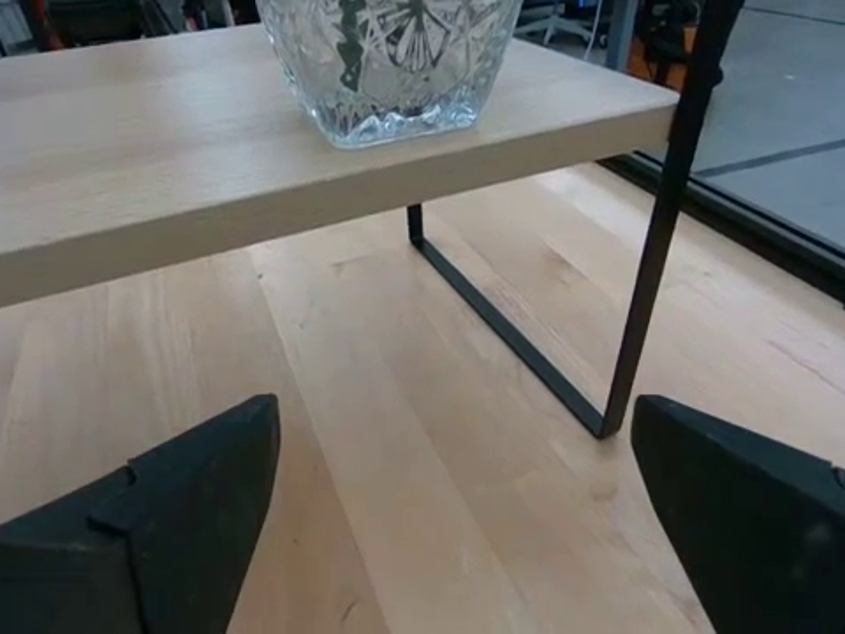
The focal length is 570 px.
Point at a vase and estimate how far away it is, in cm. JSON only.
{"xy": [389, 60], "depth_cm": 13.2}
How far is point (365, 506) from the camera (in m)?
0.23
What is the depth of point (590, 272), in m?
0.36
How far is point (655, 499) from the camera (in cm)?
9.8
